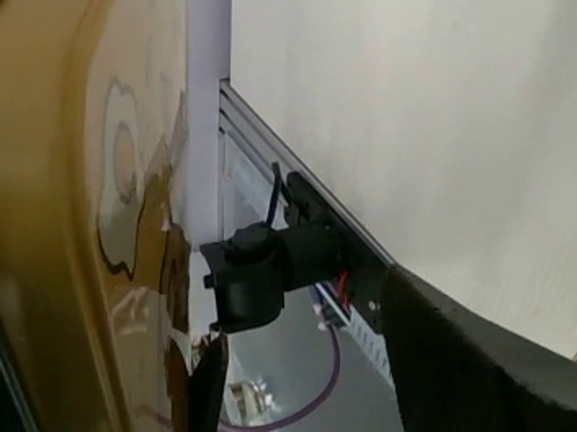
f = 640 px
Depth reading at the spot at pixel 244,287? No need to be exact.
I'd estimate 0.58 metres.

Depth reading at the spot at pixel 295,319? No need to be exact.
I'd estimate 0.83 metres.

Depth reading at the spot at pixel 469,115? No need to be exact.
I'd estimate 0.45 metres.

